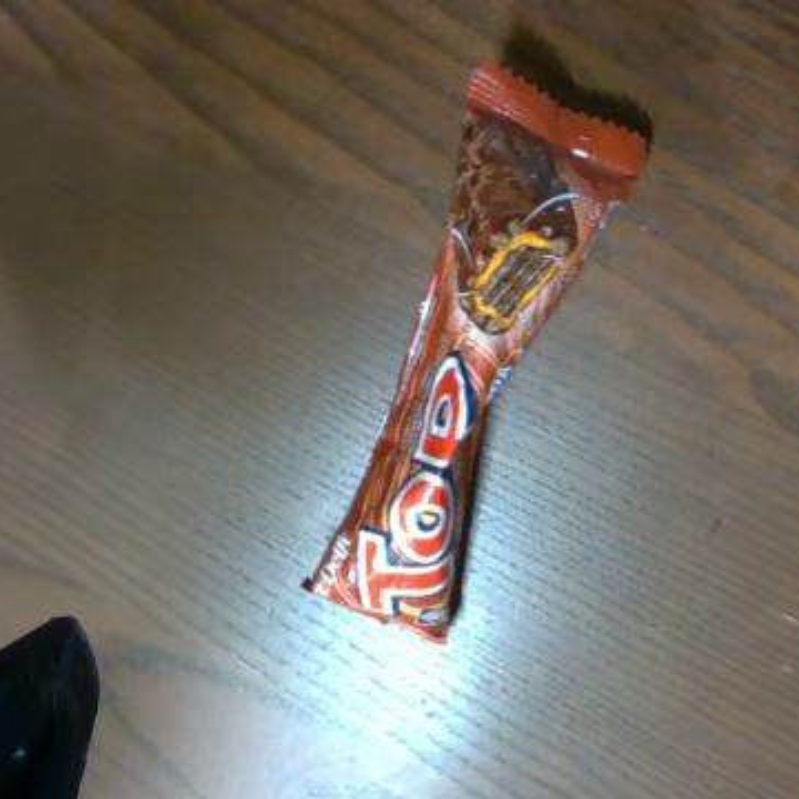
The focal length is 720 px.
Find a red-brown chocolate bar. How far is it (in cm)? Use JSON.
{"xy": [553, 163], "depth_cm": 19.0}
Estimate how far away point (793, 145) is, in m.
0.19
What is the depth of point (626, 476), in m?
0.23
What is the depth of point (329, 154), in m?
0.22
